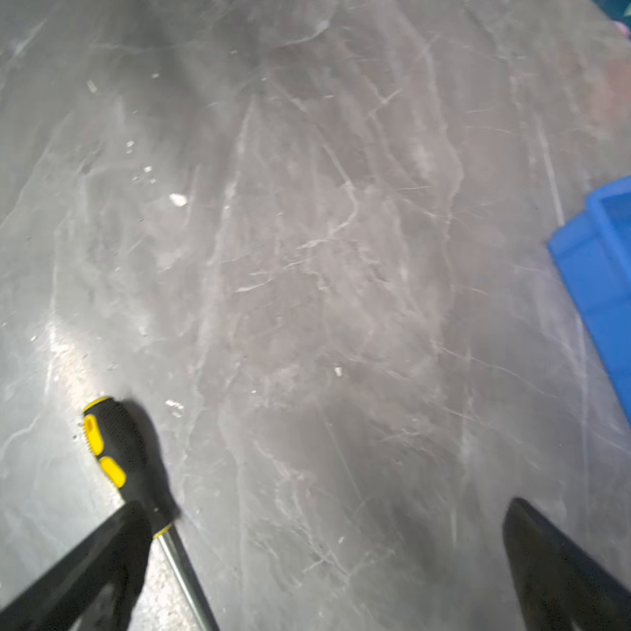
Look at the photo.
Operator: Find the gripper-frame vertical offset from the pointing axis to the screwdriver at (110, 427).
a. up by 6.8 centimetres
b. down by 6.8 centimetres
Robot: b
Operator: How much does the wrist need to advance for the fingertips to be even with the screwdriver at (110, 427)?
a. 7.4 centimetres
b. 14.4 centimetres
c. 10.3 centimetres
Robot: c
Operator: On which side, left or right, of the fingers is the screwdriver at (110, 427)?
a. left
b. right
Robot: a
